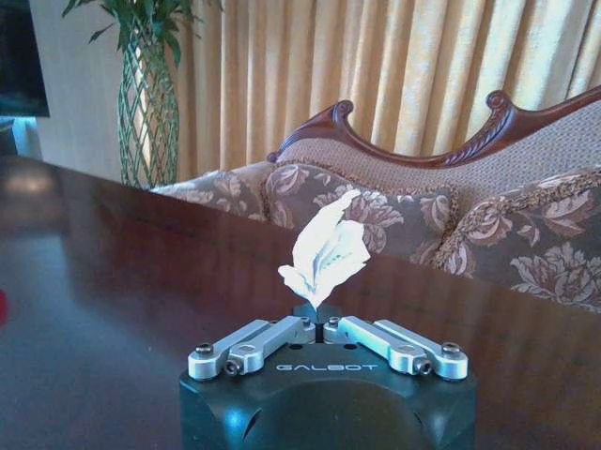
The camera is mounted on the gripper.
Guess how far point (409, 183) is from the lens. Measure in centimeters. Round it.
136
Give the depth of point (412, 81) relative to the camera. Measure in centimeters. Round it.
183
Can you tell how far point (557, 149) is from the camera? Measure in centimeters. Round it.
116
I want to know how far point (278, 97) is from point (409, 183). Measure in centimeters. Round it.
124
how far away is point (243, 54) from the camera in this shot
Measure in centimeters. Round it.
227
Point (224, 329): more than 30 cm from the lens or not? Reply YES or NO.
NO.
